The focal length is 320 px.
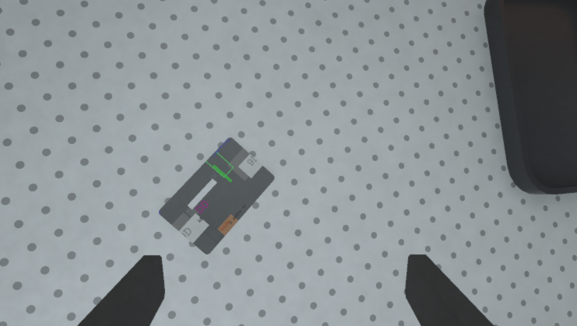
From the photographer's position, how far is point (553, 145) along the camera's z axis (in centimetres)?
34.6

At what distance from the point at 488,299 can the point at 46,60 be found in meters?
0.445

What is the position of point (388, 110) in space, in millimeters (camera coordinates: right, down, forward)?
(97, -52, 312)

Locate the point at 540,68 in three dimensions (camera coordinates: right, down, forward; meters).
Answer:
(0.277, -0.104, 0.353)

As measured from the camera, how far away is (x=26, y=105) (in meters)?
0.247

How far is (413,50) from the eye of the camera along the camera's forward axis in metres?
0.325

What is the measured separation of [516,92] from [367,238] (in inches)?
8.31

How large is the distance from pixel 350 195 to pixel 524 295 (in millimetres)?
204

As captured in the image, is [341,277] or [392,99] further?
[392,99]

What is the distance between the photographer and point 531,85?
1.142 feet

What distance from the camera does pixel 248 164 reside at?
0.278 meters

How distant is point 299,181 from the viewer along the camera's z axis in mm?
287

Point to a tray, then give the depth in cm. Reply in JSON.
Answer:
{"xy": [554, 84], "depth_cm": 35.5}

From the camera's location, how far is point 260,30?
0.961 feet

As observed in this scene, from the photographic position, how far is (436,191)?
1.032 feet

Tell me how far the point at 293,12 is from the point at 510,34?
0.242m

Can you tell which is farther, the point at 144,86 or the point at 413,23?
the point at 413,23

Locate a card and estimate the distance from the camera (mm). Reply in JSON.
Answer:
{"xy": [216, 195], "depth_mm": 270}

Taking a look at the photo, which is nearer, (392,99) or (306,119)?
(306,119)
